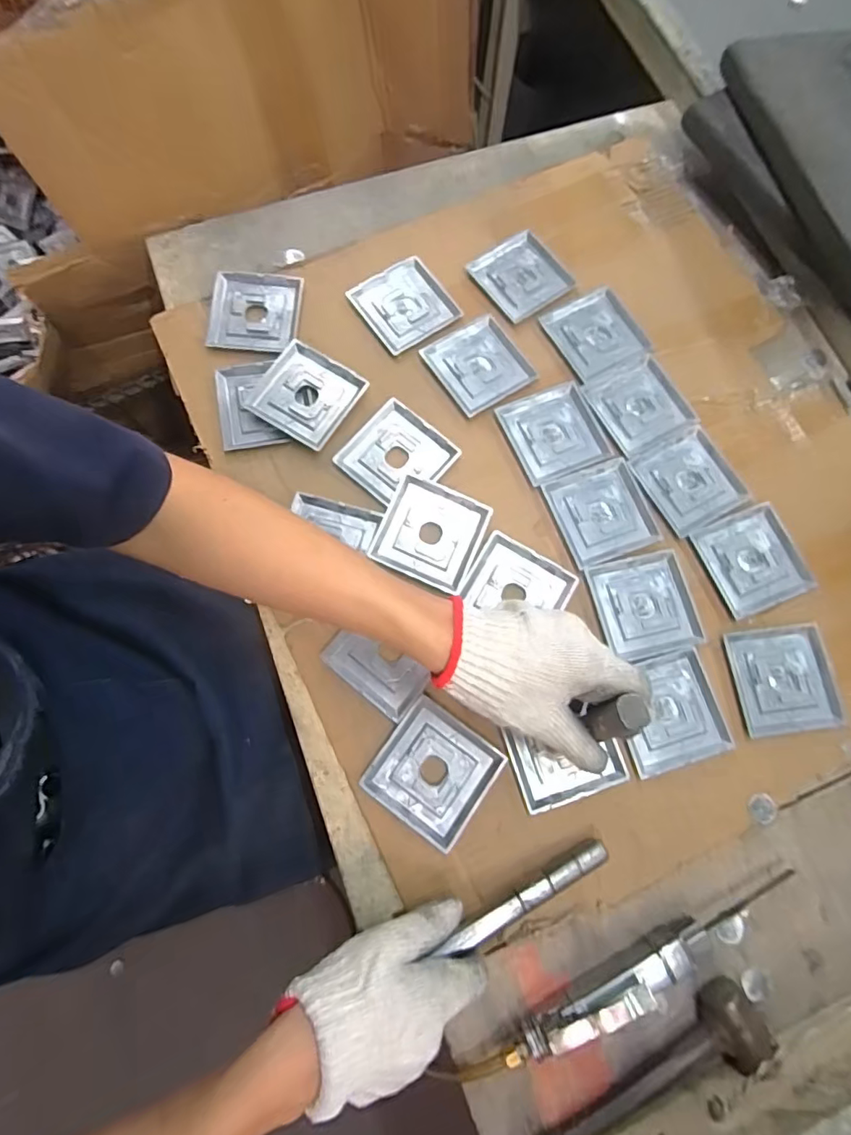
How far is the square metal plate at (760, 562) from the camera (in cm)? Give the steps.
Edges: (727, 517), (777, 606)
True span ≈ 9.7 cm
Span in the image = √((777 - 727)² + (606 - 517)²) = 102 px
Focal length ≈ 520 px
Depth = focal length × true span / span in the image = 520 × 9.7 / 102 = 49.5 cm
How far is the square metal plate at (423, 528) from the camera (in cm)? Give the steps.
Edges: (385, 512), (477, 553)
True span ≈ 9.5 cm
Span in the image = √((477 - 385)² + (553 - 512)²) = 101 px
Depth = focal length × true span / span in the image = 520 × 9.5 / 101 = 48.9 cm
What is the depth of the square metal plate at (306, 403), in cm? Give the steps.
Edges: (267, 369), (343, 420)
True span ≈ 9.1 cm
Span in the image = √((343 - 267)² + (420 - 369)²) = 92 px
Depth = focal length × true span / span in the image = 520 × 9.1 / 92 = 51.4 cm
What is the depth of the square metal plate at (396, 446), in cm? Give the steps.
Edges: (428, 423), (365, 491)
True span ≈ 9.0 cm
Span in the image = √((428 - 365)² + (491 - 423)²) = 93 px
Depth = focal length × true span / span in the image = 520 × 9.0 / 93 = 50.3 cm
